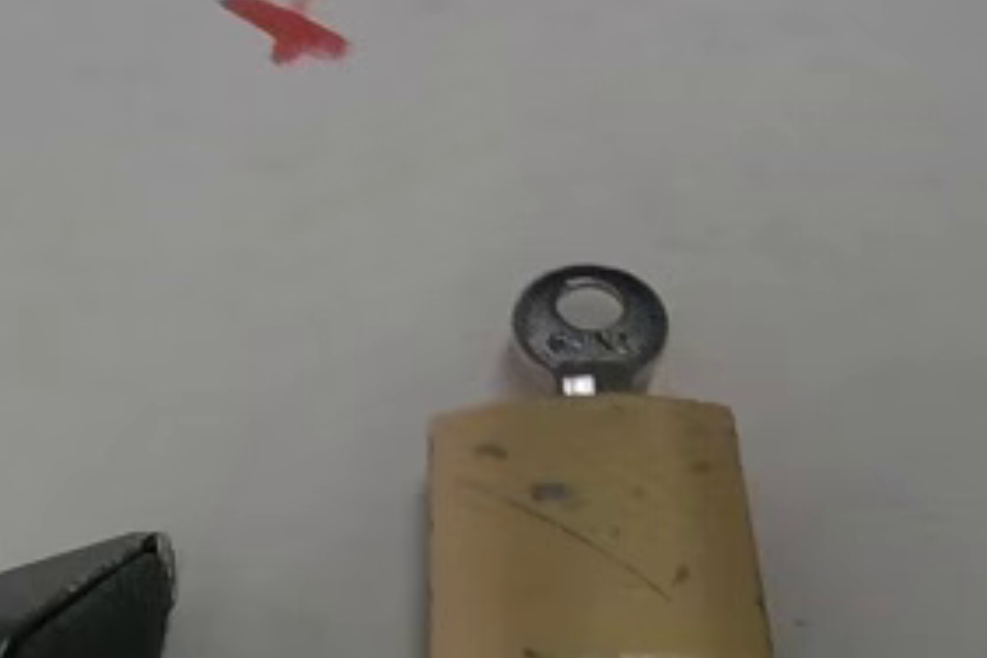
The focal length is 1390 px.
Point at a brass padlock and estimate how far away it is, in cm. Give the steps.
Location: (596, 589)
Edge pixels: (432, 616), (764, 616)
Apparent size = 764 - 432 = 332 px
Physical size ≈ 2.2 cm
Depth = focal length · physical size / apparent size = 1390 · 2.2 / 332 = 9.2 cm
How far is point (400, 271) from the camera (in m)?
0.123
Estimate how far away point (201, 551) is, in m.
0.107
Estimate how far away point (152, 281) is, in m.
0.122
